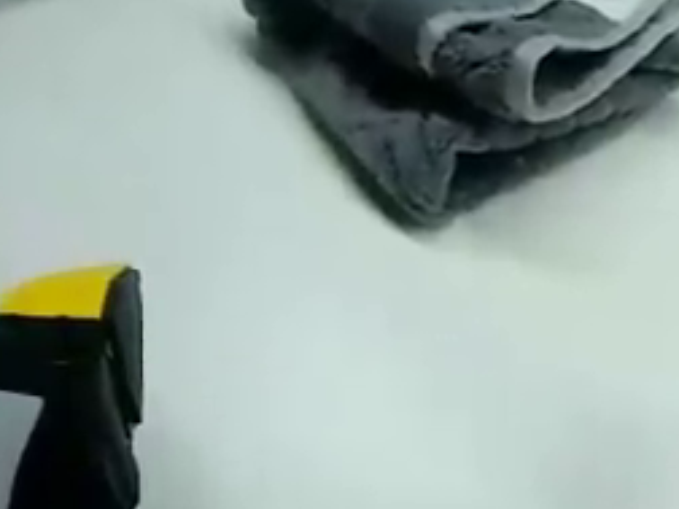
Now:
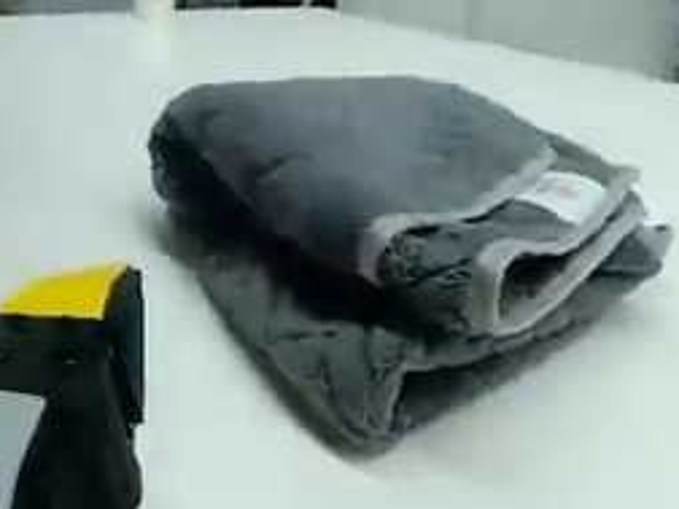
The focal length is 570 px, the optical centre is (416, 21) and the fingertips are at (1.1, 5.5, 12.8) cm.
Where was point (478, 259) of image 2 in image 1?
[516, 52]
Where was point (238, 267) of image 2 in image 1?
[317, 68]
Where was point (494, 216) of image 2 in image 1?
[543, 14]
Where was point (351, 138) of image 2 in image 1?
out of view
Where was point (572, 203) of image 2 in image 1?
[616, 2]
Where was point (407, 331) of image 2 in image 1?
[458, 116]
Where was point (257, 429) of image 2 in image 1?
[333, 208]
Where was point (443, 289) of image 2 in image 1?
[486, 78]
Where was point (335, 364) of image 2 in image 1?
[398, 148]
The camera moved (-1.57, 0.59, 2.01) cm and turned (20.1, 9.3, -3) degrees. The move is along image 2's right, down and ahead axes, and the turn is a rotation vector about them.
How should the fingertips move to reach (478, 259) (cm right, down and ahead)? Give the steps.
In image 1: (516, 52)
Lens distortion: significant, but it mostly cancels in the depth
With the camera's turn undone = (516, 52) rotated by (-20.1, -9.3, 3) degrees = (419, 267)
Parallax in x = 419 - 478 = -59 px
Pixels from centre = 419 - 416 = 3 px
Depth = (focal length · move right - pixels from centre · move ahead) / parallax = (570 · (-1.57) - 3 · 2.01) / (-59) = (-894.9 - 6.03) / (-59) = -900.93 / (-59) = 15.3 cm
Right of the camera ≈ 1.8 cm
Down from the camera ≈ 6.9 cm
Offset = (right, down, depth) - fingertips = (1.8, 6.9, 15.3) - (1.1, 5.5, 12.8) = (0.7, 1.4, 2.5) cm
Would the fingertips close on that exact spot? no
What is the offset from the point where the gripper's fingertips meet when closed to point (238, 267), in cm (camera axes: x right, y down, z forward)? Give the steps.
In image 1: (317, 68)
Lens distortion: too large to triangulate
Estimated depth ≈ 18.8 cm
Right of the camera ≈ -6.5 cm
Down from the camera ≈ 9.0 cm
Offset = (right, down, depth) - fingertips = (-6.5, 9.0, 18.8) - (1.1, 5.5, 12.8) = (-7.6, 3.5, 6.0) cm
Would the fingertips close on that exact spot? no
